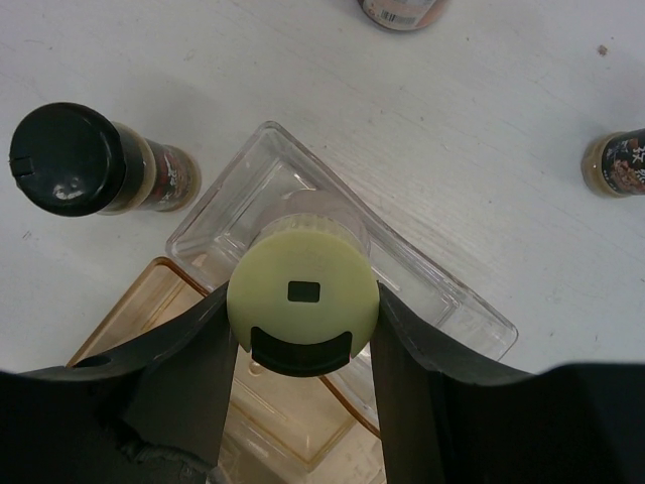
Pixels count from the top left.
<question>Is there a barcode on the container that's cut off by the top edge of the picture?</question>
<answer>Yes, a barcode can be seen on its label.</answer>
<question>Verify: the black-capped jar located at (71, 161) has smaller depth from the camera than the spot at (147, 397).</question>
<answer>No.</answer>
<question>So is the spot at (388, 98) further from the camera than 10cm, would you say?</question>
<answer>Yes.</answer>
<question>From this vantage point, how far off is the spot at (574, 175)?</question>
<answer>24.8cm.</answer>
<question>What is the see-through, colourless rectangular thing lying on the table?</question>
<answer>A clear plastic tray</answer>
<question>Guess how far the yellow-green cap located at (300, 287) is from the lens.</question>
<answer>12.0cm.</answer>
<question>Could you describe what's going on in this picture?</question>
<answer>A dark two-fingered gripper is holding a container with a pale yellow-green lid above a white, slightly scuffed surface. Beneath it are a clear plastic tray and an amber-tinted one. A container with a black lid stands to the left, and two more containers are partly cut off at the top and right edges.</answer>
